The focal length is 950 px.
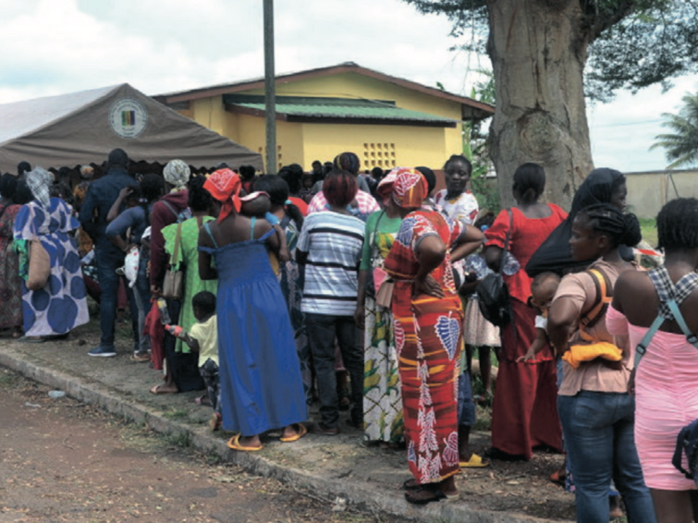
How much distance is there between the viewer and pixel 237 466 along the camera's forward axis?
249 inches

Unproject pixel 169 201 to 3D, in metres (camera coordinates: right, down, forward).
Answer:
(-1.49, -0.49, 7.88)

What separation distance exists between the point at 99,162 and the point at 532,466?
756 centimetres

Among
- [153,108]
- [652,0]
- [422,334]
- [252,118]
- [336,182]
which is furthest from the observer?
[252,118]

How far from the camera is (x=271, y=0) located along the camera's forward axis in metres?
12.2

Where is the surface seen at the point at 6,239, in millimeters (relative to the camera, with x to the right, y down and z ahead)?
(-3838, -243, 10595)

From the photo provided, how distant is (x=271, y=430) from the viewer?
648cm

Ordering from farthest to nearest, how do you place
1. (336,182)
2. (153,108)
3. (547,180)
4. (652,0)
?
(153,108), (652,0), (547,180), (336,182)

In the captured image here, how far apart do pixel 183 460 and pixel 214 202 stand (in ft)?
5.92

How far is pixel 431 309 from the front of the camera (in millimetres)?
4995

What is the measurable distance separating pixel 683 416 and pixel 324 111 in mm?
17498

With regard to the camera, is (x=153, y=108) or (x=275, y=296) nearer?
(x=275, y=296)

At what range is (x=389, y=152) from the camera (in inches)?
874

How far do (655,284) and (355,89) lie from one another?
2053 centimetres

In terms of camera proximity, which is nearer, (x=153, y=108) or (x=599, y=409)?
(x=599, y=409)

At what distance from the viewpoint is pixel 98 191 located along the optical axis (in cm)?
971

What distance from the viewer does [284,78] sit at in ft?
70.3

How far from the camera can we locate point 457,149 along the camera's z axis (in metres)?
24.6

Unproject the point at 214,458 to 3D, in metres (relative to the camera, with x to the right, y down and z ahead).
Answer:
(-0.92, 1.35, 6.50)

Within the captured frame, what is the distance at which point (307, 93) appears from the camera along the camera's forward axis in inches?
893

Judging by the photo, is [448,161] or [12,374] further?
[12,374]

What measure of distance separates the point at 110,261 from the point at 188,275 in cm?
256

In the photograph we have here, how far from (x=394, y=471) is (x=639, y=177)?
115ft
